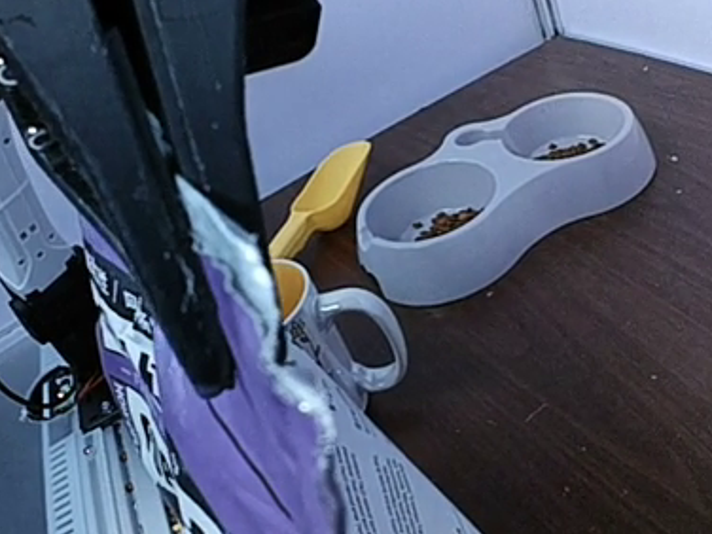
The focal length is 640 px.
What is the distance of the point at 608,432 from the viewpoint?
0.376 meters

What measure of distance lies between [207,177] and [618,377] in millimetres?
388

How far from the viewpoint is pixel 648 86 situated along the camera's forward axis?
0.687 metres

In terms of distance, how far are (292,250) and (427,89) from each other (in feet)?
1.272

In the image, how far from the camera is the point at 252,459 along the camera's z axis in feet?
0.317

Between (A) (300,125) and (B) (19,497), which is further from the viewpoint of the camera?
(A) (300,125)

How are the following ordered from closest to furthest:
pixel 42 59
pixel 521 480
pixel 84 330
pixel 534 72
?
pixel 42 59, pixel 521 480, pixel 84 330, pixel 534 72

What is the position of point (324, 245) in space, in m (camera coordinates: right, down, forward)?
(-0.032, -0.022, 0.663)

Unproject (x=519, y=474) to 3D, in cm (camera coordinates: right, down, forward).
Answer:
(10.3, 12.8, 37.8)

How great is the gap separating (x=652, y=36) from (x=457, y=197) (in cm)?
40.6

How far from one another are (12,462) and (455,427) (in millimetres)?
432

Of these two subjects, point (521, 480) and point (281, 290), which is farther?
point (281, 290)

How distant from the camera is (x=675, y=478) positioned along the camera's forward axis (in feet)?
1.092

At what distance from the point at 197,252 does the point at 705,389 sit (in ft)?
1.271

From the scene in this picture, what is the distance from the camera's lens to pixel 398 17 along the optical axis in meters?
0.832

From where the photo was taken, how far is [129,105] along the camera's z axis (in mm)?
79

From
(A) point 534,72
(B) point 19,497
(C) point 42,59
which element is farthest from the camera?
(A) point 534,72

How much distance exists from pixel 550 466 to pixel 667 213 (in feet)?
0.865

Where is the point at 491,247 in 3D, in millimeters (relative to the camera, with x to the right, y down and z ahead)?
(111, -16, 519)

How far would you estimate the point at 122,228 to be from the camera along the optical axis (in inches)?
3.10

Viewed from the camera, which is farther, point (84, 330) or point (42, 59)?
point (84, 330)

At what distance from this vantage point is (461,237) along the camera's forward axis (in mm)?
509

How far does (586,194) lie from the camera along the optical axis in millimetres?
536
